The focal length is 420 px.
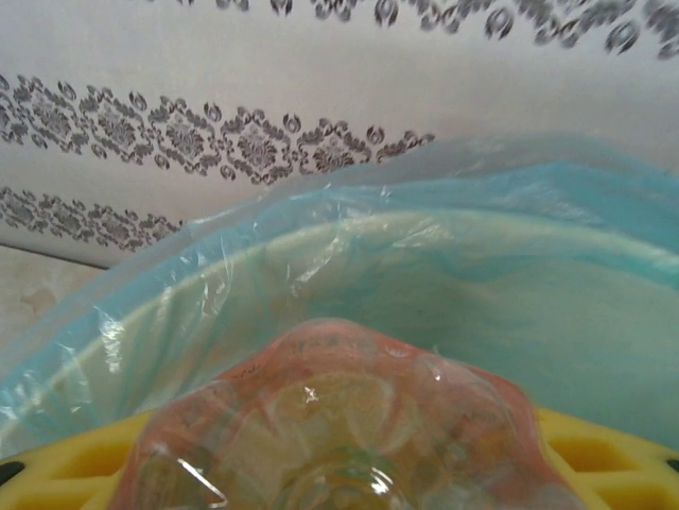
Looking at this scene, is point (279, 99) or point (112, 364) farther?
point (279, 99)

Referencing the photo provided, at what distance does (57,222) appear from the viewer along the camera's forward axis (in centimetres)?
45.9

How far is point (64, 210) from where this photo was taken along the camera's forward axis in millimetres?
439

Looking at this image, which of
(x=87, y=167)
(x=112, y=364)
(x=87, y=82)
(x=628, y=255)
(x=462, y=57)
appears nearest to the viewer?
(x=112, y=364)

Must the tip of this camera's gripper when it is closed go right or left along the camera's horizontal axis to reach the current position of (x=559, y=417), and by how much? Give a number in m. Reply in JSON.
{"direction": "right", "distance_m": 0.041}

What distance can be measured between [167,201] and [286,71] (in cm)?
19.0

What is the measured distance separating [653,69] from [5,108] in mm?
460

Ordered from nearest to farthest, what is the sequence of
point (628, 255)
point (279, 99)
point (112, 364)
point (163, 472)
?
point (163, 472)
point (112, 364)
point (628, 255)
point (279, 99)

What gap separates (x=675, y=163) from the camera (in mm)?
246

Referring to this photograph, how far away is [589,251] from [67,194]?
0.457 metres

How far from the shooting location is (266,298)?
5.38 inches

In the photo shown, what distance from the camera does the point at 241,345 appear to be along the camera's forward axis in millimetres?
141

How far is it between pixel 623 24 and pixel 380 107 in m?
0.131

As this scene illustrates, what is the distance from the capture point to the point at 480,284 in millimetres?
152

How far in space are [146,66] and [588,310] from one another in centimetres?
29.9

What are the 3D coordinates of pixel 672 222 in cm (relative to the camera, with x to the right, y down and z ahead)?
(10.0, -1.1, 12.4)

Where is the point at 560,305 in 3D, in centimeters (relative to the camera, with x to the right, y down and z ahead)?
(7.9, 1.6, 14.9)

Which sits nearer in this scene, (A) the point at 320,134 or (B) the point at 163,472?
(B) the point at 163,472

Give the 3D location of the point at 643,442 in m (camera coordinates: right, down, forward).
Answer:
(0.051, 0.031, 0.069)

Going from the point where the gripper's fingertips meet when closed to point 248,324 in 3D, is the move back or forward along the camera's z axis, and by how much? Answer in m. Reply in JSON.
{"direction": "forward", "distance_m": 0.045}

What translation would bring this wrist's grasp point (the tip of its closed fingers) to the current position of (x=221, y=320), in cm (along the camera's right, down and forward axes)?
(-3.8, -1.6, 3.7)

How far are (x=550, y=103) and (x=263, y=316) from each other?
0.677 ft

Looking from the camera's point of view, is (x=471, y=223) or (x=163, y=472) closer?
(x=163, y=472)

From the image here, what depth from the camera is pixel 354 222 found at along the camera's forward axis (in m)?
0.135

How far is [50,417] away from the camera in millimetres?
100

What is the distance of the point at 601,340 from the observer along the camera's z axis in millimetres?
150

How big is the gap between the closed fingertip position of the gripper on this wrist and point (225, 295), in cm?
5.4
